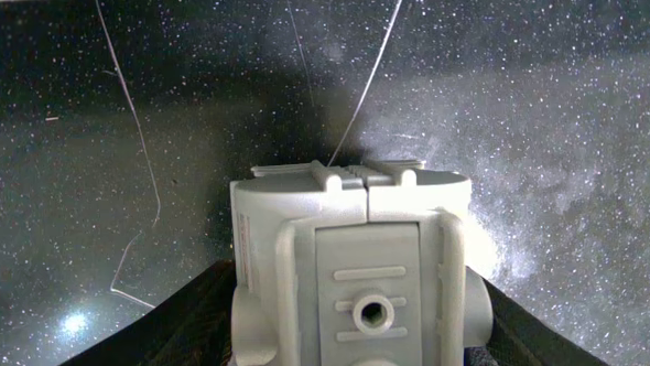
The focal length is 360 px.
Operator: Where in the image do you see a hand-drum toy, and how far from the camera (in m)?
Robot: I can't see the hand-drum toy here.
Operator: Looking at this photo, what's the depth of the point at x=530, y=288?
Robot: 0.138 metres
